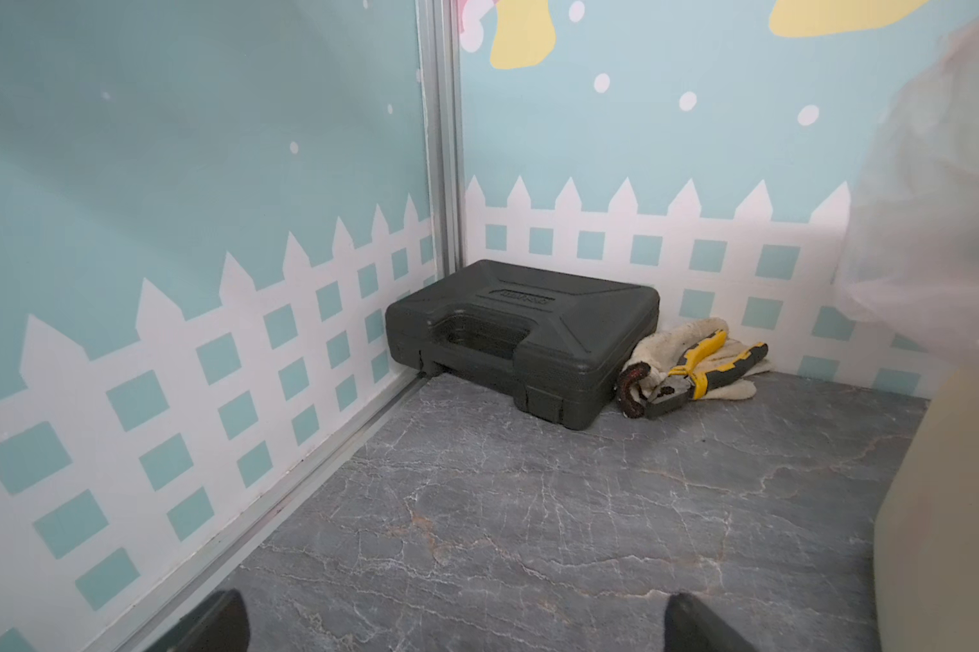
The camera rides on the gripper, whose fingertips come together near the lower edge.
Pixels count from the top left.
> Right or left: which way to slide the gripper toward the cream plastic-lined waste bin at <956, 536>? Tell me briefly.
Going by the photo, right.
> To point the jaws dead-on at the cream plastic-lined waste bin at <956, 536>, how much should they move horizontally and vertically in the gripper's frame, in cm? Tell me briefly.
Go 19.0 cm right and 3.6 cm down.
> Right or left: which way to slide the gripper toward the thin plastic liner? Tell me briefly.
Going by the photo, right.
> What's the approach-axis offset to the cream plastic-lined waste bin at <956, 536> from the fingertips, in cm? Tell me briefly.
Approx. 5.6 cm.
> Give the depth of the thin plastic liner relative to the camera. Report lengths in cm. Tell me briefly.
Roughly 12.0 cm from the viewpoint.
